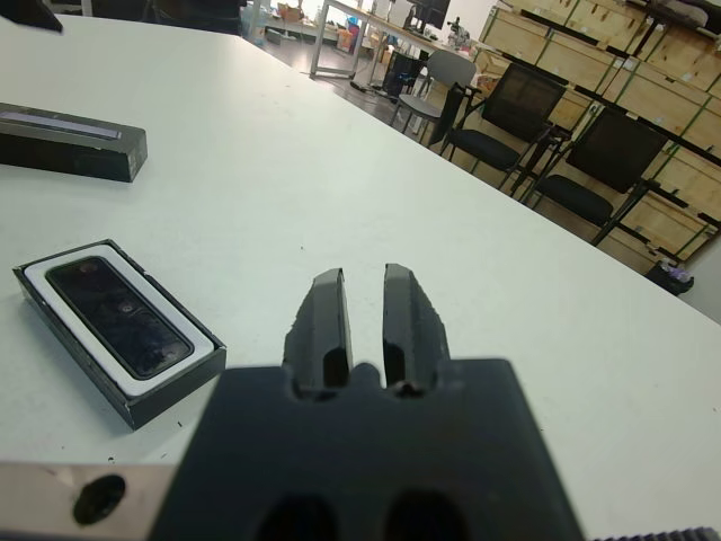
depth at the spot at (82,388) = 0.158 m
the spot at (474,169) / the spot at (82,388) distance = 2.805 m
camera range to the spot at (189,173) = 0.324 m
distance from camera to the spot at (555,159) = 2.218 m
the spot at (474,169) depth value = 2.612 m
